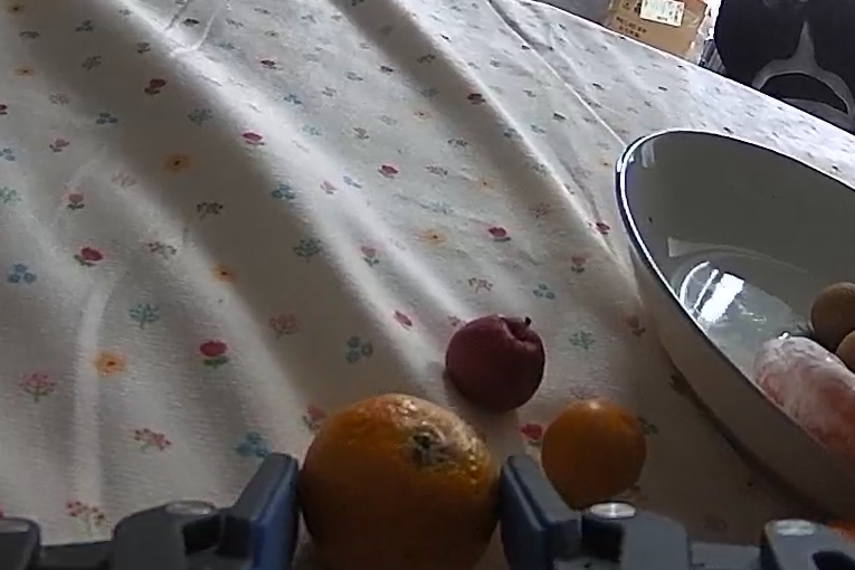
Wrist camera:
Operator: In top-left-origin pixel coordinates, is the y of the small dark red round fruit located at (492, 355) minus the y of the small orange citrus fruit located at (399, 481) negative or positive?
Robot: Negative.
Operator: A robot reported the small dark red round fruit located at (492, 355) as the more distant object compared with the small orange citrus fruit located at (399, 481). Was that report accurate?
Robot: Yes.
